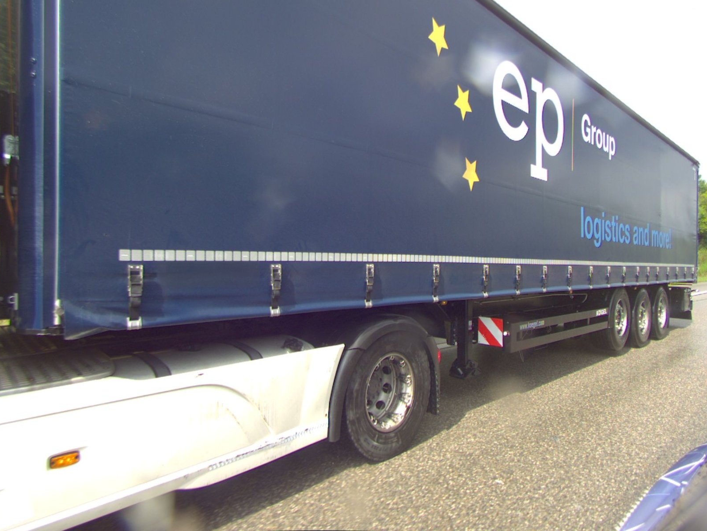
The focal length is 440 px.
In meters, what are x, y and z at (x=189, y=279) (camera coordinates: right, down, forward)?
(-0.84, 0.07, 2.19)

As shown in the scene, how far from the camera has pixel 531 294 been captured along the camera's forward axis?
533 cm

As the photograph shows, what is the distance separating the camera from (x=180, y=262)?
2148mm

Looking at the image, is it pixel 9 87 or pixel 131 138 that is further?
pixel 131 138

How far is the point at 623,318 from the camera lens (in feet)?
24.2

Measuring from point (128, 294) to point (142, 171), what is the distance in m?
0.58

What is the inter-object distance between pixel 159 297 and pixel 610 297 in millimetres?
7085

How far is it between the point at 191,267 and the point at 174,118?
0.71 metres

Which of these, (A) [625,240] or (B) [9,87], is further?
(A) [625,240]

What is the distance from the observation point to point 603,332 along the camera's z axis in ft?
23.5

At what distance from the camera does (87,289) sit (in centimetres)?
209

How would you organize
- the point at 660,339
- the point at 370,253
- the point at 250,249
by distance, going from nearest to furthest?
1. the point at 250,249
2. the point at 370,253
3. the point at 660,339

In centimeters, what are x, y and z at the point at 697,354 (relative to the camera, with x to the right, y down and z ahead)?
(556, 138, 756)

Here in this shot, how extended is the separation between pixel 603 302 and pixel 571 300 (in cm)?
70

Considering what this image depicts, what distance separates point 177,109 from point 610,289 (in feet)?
23.5

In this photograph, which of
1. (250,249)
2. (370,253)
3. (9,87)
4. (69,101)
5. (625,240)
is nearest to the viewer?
(9,87)

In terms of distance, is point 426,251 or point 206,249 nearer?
point 206,249

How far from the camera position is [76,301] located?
1.86 m

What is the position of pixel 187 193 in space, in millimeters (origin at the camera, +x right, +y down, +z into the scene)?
(-860, -358, 2202)

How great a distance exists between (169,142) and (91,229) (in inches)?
23.9

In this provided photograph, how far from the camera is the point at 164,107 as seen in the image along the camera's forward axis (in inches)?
81.6

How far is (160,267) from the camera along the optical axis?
207 cm

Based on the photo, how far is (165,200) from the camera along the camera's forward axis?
198 centimetres
